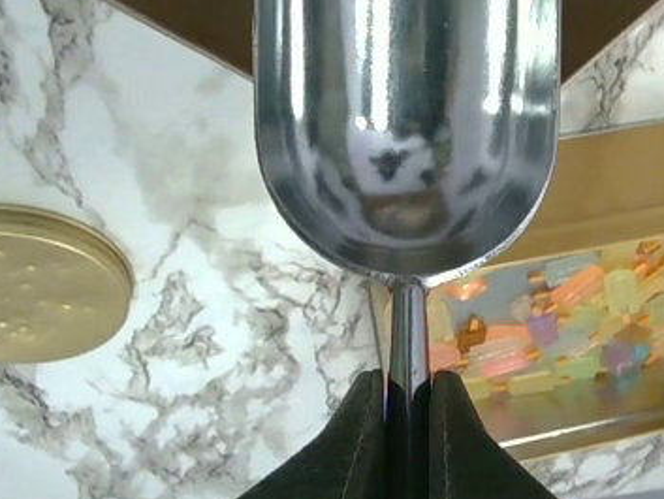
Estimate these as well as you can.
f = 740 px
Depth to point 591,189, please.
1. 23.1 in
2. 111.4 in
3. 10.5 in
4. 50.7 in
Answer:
3.
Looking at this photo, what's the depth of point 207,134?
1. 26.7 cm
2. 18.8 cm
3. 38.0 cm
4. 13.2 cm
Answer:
1.
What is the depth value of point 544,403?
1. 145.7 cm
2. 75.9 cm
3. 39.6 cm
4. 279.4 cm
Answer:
3.
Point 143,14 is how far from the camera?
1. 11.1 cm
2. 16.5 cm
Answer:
2.
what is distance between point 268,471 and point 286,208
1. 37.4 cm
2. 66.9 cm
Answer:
1.
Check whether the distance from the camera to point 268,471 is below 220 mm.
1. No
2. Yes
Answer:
1.
